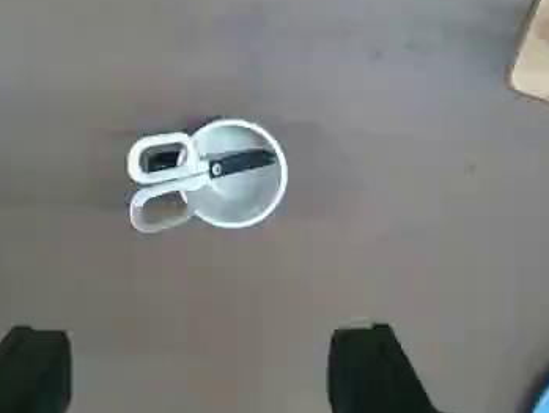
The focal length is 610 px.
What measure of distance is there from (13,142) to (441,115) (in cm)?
42.9

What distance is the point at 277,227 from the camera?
62.6cm

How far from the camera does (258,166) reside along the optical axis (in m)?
0.57

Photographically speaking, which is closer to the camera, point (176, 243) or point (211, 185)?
point (211, 185)

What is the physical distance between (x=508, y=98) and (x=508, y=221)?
124 mm

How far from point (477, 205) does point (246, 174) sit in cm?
23.7

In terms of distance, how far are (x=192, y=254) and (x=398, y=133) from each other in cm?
24.1

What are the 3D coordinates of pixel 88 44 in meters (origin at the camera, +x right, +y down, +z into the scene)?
(-0.183, -0.159, 0.578)

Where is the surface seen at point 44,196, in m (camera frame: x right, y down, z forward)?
(-0.235, -0.011, 0.613)

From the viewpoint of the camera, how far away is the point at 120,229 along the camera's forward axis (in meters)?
0.62

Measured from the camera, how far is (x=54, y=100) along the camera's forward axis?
590mm

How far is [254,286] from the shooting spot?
0.64 metres

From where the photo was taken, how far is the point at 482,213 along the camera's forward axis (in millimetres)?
627

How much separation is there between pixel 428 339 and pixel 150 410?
30.5cm

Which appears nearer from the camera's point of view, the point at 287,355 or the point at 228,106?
the point at 228,106

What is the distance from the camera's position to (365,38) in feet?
1.91

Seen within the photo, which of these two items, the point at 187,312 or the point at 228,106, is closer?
the point at 228,106

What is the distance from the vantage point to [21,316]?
0.64 meters

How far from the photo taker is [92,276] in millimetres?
634

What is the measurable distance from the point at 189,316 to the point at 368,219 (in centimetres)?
21.1

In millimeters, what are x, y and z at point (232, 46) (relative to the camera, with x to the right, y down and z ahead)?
(-42, -156, 582)
